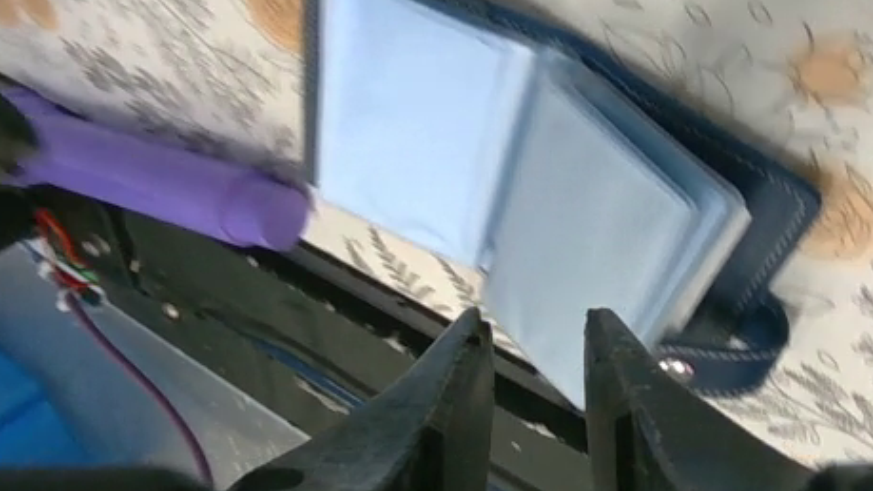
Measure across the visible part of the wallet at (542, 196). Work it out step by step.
Actual size: about 16.4 cm
Opposite edges: (307, 45), (780, 350)
Size in the image = sqrt((780 - 307)^2 + (350 - 45)^2) = 563 px
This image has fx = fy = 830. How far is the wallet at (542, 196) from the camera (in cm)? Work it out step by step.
Distance = focal length * actual size / size in the image = 830 * 16.4 / 563 = 24.2 cm
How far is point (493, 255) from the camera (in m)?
0.266
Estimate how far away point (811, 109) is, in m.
0.195
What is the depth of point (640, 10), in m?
0.205
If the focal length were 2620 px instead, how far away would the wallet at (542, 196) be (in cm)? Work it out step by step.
Distance = focal length * actual size / size in the image = 2620 * 16.4 / 563 = 76.3 cm
